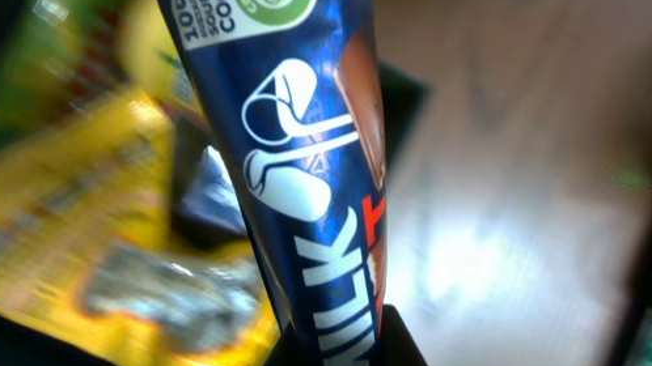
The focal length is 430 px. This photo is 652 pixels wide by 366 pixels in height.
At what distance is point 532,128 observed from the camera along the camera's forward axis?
294mm

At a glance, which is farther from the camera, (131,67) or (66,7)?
(66,7)

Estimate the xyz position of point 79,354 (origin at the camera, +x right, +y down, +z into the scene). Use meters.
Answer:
(-0.124, 0.087, 0.218)

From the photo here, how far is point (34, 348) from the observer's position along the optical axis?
0.206 metres

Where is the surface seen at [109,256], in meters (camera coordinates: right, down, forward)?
(-0.086, 0.029, 0.173)

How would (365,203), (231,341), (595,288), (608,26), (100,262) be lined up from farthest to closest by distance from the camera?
(595,288)
(608,26)
(231,341)
(100,262)
(365,203)

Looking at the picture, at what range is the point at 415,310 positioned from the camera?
0.291 m

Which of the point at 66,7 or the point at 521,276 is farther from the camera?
the point at 521,276

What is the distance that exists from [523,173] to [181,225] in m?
0.230

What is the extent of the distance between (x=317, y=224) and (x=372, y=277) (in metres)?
0.015

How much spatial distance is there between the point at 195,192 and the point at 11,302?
0.273 feet

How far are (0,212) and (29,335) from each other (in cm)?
7.0

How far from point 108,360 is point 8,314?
0.203 ft

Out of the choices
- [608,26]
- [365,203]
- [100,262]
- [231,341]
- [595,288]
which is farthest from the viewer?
[595,288]

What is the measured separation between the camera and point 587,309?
1.049 feet

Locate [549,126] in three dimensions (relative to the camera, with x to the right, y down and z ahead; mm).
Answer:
(160, -41, 296)

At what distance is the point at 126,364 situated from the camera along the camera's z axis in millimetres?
202

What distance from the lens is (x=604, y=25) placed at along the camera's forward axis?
29.7cm

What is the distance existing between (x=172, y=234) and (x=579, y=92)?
0.287 metres

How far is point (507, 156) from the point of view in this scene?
292mm

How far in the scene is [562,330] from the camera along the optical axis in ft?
1.041

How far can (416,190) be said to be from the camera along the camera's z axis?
282mm

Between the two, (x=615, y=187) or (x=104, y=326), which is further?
(x=615, y=187)
